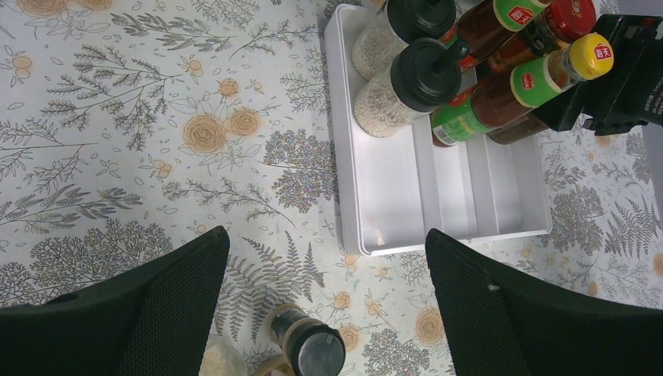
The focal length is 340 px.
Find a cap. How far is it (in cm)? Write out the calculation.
Location: (593, 55)
Edge pixels: (573, 65), (611, 46)
Apparent size = √((611 − 573)² + (65 − 46)²) = 42 px
Real size ≈ 3.0 cm
Depth = focal length × real size ÷ apparent size = 340 × 3.0 ÷ 42 = 24.3 cm
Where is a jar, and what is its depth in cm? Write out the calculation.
Location: (417, 82)
Edge pixels: (393, 61), (433, 109)
Apparent size = √((433 − 393)² + (109 − 61)²) = 62 px
Real size ≈ 5.6 cm
Depth = focal length × real size ÷ apparent size = 340 × 5.6 ÷ 62 = 30.7 cm
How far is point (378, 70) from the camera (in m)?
0.374
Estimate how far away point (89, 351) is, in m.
0.062
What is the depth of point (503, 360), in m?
0.085
